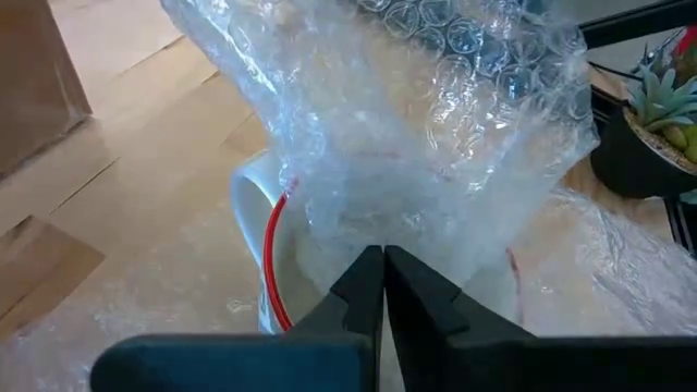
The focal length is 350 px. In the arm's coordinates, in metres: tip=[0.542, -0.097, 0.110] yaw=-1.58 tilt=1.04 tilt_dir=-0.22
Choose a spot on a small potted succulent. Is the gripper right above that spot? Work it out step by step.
Small potted succulent: pixel (645, 156)
Going straight down, the gripper lands at: (306, 347)
Error right in the picture ≈ 0.269 m
Error up in the picture ≈ 0.162 m
Picture right, in the arm's axes = (cos(yaw), sin(yaw)) = (cos(-1.58), sin(-1.58)) = (-0.009, -1.000)
Picture up, in the arm's axes = (-sin(yaw), cos(yaw)) = (1.000, -0.009)
Move = error right · picture right + error up · picture up = 0.269 · (-0.009, -1.000) + 0.162 · (1.000, -0.009) = (0.160, -0.270) m
Goal = tip + move = (0.542, -0.097) + (0.160, -0.270) = (0.702, -0.367) m
Length of the move = √(0.160² + (-0.270)²) = 0.314 m
Lined up (within 0.02 m)? 0.314 ≥ 0.02, so no
